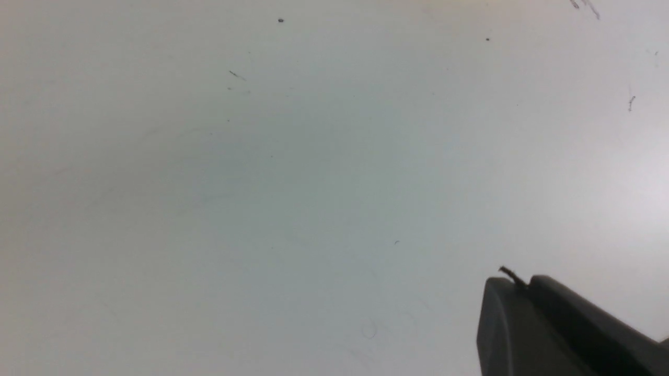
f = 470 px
**How far would I have to move to get from pixel <477, 238> to pixel <16, 87> in a straight line?
(A) 358 millimeters
(B) 778 millimeters
(C) 165 millimeters
(D) 76 millimeters**
(A)

**What's the camera's distance to pixel <148, 265>?
(A) 804 millimeters
(B) 322 millimeters
(C) 509 millimeters
(D) 1271 millimeters**
(B)

**I want to know how far pixel <298, 193> is from the camera.
(A) 673 millimeters
(B) 350 millimeters**
(B)

**How far is pixel <357, 97> from me, looking through this camera?
(A) 167 millimeters
(B) 252 millimeters
(C) 379 millimeters
(D) 571 millimeters**
(C)

